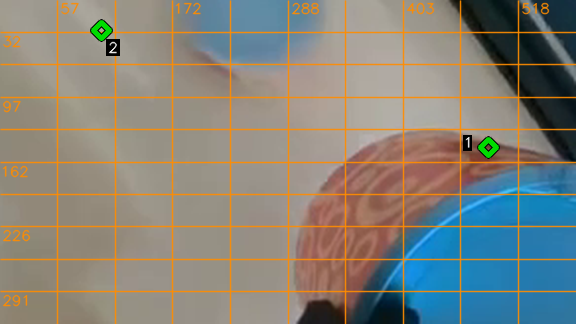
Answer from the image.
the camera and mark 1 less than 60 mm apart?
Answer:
no
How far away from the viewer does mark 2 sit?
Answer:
323 mm
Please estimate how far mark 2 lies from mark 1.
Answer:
249 mm
